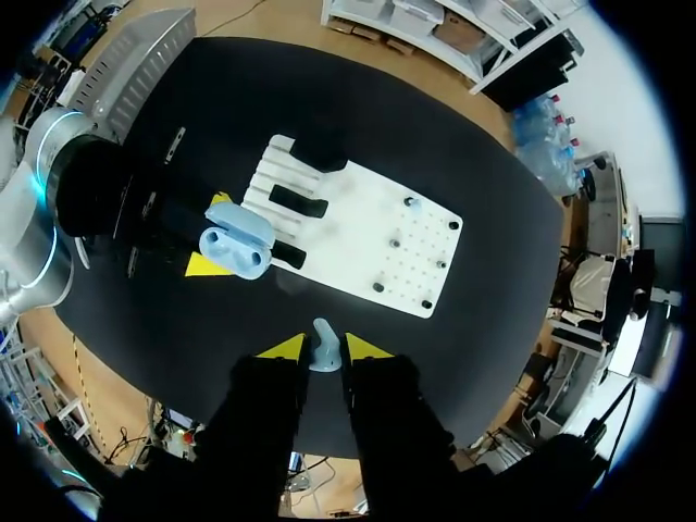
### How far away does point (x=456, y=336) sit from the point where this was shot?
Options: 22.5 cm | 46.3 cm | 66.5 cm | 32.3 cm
32.3 cm

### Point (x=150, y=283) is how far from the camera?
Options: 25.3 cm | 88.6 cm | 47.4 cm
25.3 cm

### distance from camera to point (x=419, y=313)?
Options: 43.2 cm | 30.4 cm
30.4 cm

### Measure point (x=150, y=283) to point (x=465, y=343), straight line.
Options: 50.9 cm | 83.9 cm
50.9 cm

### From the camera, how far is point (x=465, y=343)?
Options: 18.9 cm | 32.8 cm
32.8 cm

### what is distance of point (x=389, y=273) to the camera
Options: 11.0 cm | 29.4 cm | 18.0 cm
29.4 cm

